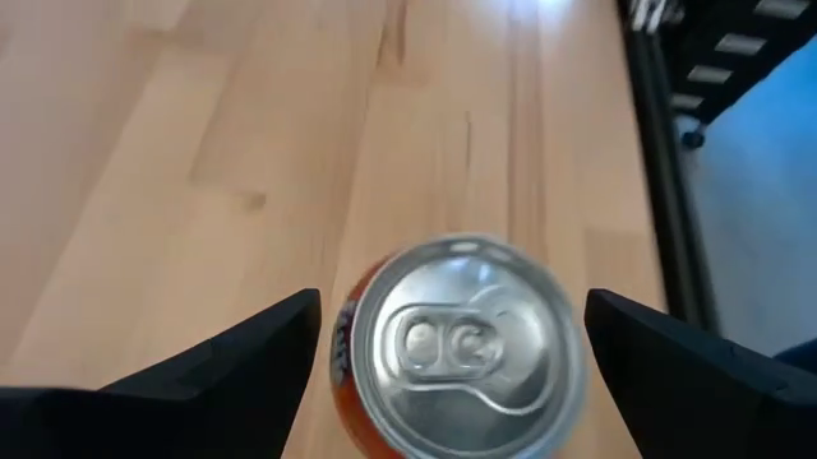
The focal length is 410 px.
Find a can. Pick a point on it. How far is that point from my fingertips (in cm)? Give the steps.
Where the fingertips would meet: at (450, 305), depth ≈ 11.0 cm
Can: at (457, 355), depth ≈ 9.2 cm
Forward = object depth - fingertip depth = 9.2 - 11.0 = -1.8 cm
Right of the fingertips ≈ 0.0 cm
Down from the fingertips ≈ 0.8 cm
Distance = √(forward² + right² + down²) = √((-1.8)² + 0.0² + 0.8²) = 2.0 cm
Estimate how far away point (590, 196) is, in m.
0.261
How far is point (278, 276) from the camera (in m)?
0.219
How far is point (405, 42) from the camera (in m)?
0.299
